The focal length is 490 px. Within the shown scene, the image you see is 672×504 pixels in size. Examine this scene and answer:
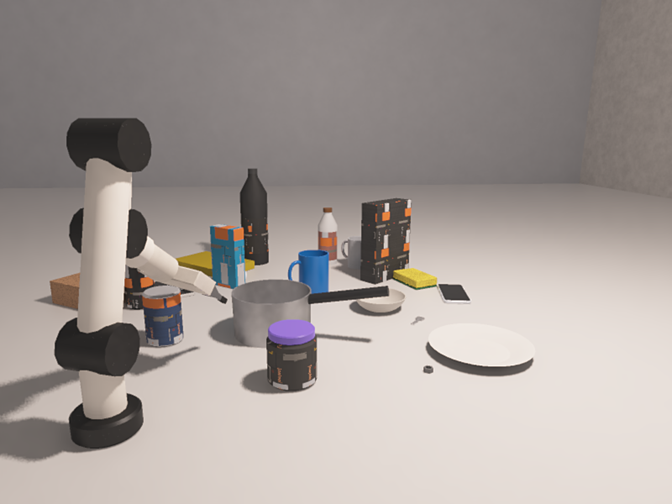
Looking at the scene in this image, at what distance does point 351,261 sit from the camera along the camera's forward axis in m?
1.569

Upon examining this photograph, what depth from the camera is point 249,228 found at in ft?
5.159

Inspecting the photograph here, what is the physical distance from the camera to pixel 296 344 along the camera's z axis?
80.8 centimetres

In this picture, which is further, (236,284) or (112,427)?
(236,284)

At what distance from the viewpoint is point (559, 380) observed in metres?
0.870

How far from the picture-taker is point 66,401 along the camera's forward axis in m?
0.790

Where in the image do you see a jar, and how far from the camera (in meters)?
[291, 354], 0.805 meters

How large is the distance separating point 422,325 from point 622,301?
583 mm

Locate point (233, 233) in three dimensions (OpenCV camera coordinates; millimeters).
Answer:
(-275, -49, 1315)

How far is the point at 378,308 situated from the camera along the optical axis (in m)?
1.158

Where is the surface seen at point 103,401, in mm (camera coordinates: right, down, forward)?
(-322, 207, 678)

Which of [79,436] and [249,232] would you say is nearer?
[79,436]

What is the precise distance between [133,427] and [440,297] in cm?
83.8

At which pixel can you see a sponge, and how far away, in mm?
(415, 279), 1366 mm

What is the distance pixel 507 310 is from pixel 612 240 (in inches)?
42.78

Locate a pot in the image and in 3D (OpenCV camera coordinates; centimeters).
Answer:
[280,291], at (-12.8, 9.2, 113.3)

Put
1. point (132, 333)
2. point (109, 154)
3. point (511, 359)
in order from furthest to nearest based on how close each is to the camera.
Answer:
point (511, 359), point (132, 333), point (109, 154)

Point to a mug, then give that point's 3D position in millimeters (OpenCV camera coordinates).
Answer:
(312, 270), at (-61, 48, 1288)

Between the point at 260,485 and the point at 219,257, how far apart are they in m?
0.838

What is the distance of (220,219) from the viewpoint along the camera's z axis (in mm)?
2435

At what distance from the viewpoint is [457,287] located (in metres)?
1.359
